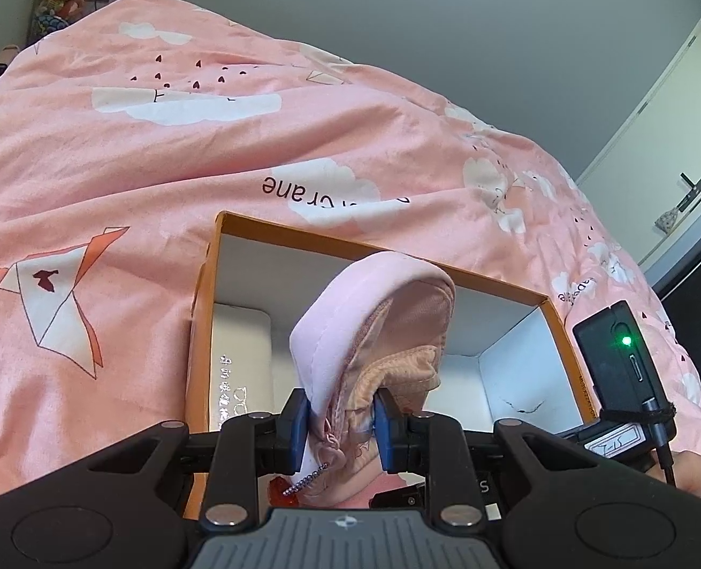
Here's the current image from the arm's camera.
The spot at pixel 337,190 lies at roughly 42 cm from the camera.
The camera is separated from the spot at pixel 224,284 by 26 cm.
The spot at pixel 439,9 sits 154 cm from the camera.
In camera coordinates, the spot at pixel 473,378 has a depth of 39 cm.
